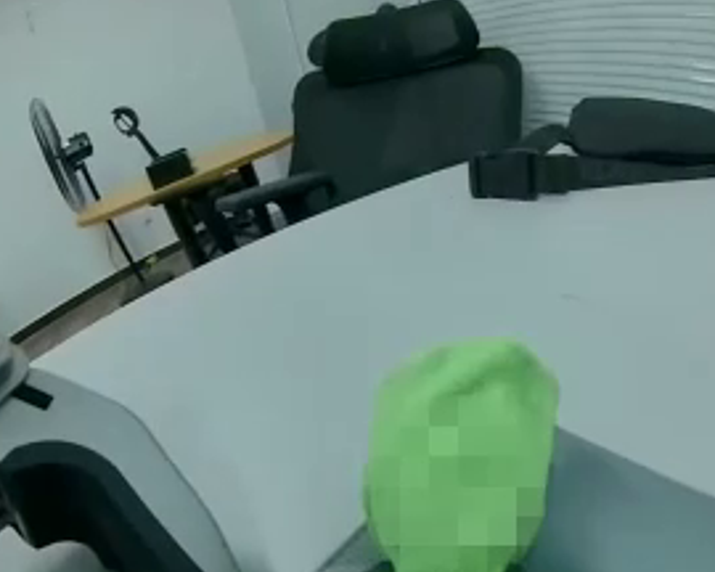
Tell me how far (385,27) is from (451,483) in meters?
1.046

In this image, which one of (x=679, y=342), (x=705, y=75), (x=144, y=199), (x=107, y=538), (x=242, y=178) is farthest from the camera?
(x=242, y=178)

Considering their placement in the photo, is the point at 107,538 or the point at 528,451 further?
the point at 107,538

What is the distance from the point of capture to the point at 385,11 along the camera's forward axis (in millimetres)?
926

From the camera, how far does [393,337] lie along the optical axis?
0.231 metres

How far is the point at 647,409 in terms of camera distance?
0.133 metres

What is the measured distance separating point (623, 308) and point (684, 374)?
0.198ft

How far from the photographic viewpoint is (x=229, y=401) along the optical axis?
0.734ft

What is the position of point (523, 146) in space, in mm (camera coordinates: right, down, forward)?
(164, -150, 389)

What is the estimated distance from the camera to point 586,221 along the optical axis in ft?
1.005

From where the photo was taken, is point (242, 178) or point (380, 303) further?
point (242, 178)

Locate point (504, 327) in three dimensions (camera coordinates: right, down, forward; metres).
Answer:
(0.081, 0.021, 0.209)

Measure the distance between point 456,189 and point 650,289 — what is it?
27.7 cm

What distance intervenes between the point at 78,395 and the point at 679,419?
9.05 inches

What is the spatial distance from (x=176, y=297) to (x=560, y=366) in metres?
0.351

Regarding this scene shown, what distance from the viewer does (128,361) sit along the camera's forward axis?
0.309 metres

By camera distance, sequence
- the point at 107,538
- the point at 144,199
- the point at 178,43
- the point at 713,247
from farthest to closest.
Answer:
the point at 178,43, the point at 144,199, the point at 713,247, the point at 107,538

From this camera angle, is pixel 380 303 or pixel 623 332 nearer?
pixel 623 332

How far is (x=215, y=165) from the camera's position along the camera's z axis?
1.380 metres

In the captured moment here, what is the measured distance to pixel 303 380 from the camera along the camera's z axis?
0.221m

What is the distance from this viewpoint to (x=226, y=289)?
0.366 meters

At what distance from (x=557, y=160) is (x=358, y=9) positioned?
52.70 inches

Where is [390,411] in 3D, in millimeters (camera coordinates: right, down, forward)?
(9, 36, 112)
